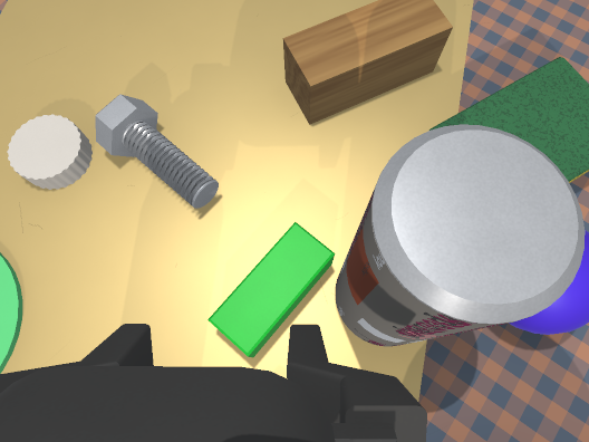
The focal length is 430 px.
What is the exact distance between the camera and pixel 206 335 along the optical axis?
0.23m

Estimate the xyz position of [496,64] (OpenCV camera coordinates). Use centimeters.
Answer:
(13.2, -10.2, 28.1)

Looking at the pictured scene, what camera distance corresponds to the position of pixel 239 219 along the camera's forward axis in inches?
9.69

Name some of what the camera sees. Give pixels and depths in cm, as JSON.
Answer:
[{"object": "block", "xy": [272, 290], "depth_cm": 20.6}, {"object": "can", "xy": [460, 239], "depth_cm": 10.2}, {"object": "cap", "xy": [50, 152], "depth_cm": 24.6}, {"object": "bolt", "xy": [163, 157], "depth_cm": 23.2}, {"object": "sponge", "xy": [553, 117], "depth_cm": 22.8}]

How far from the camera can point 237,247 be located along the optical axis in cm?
24.1

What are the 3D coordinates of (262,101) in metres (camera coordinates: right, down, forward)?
(-0.020, -0.076, 0.271)

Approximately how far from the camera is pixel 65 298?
0.23 m

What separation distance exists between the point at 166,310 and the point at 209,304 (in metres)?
0.02

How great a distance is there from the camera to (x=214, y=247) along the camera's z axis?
0.24 m

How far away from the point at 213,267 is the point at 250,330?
51 mm

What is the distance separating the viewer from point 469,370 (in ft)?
0.72

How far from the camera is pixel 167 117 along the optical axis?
26.8cm

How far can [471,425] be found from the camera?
0.694 feet
